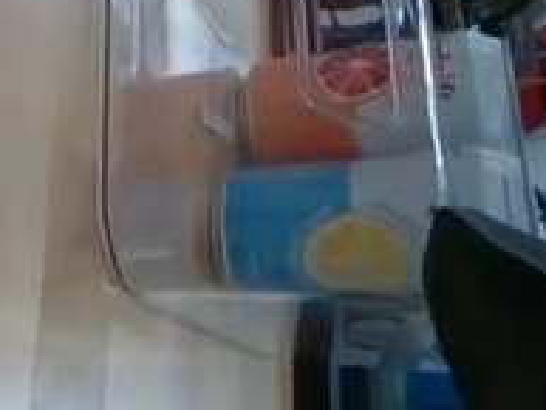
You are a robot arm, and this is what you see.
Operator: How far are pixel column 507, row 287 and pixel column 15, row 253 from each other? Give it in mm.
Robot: Roughly 163 mm.
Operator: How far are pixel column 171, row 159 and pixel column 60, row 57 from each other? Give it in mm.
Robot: Roughly 68 mm.
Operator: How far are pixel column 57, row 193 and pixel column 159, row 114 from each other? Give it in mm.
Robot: Roughly 74 mm.
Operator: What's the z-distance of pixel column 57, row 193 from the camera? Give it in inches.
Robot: Roughly 10.5 in.
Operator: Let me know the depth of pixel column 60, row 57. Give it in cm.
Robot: Roughly 27.9 cm.
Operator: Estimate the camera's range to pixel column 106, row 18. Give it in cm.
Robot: Roughly 31.7 cm.
